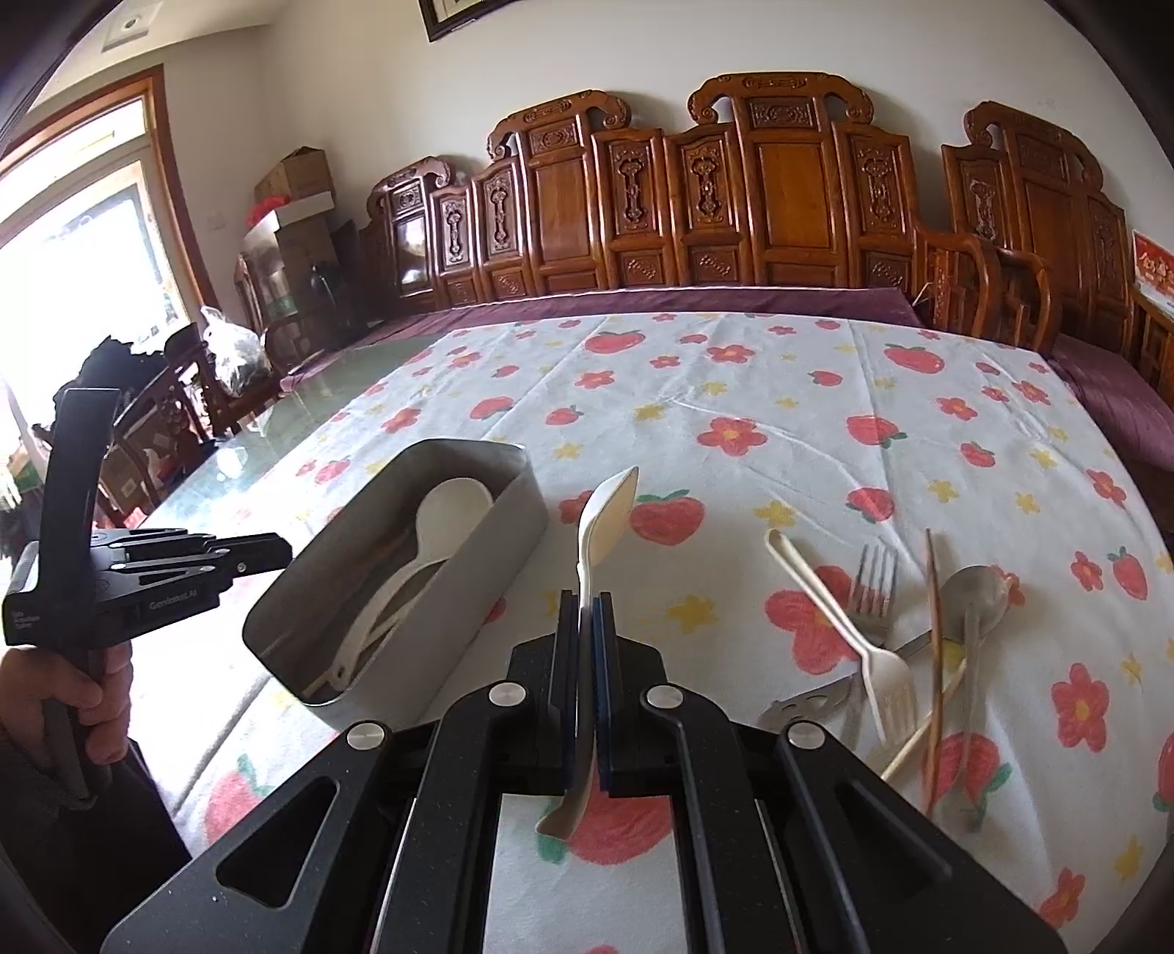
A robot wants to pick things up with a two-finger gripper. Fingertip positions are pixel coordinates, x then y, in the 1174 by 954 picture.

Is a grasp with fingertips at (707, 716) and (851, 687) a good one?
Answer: No

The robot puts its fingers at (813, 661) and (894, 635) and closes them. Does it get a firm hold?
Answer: Yes

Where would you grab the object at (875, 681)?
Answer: [[812, 697], [905, 640]]

